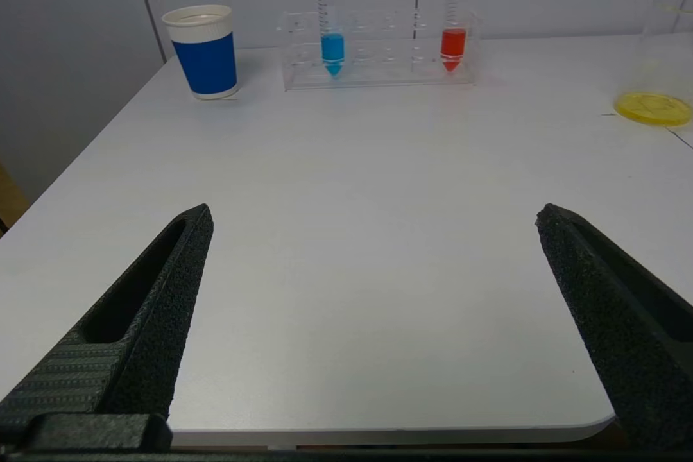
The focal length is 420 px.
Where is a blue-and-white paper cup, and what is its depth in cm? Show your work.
Location: (199, 24)
Edges: (177, 54), (234, 50)
Size in the image = sqrt((234 - 177)^2 + (54 - 50)^2) = 57 px
Physical size ≈ 6.5 cm
Distance = focal length * physical size / size in the image = 420 * 6.5 / 57 = 47.9 cm
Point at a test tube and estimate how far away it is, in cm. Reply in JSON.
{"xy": [333, 49], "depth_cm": 50.9}
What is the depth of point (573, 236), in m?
0.103
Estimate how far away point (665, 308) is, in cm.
8.1
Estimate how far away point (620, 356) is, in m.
0.084
